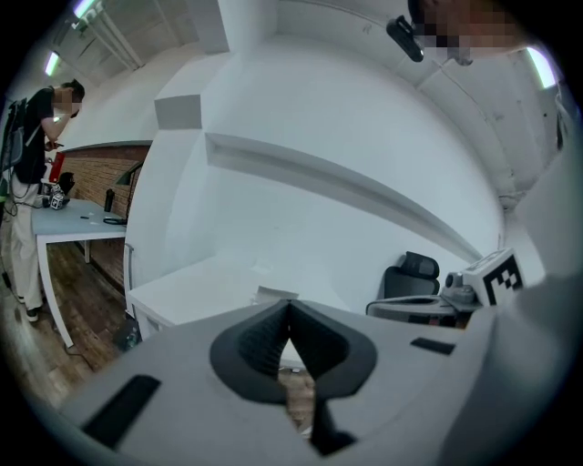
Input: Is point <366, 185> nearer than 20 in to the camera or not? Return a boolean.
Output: false
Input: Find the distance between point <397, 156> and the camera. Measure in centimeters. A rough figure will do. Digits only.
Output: 74
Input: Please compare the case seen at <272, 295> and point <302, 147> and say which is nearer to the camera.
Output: case seen at <272, 295>
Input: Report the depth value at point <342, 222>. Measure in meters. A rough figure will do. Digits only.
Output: 0.88
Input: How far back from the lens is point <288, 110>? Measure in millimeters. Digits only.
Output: 674
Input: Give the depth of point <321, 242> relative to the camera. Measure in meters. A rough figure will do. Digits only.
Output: 0.87
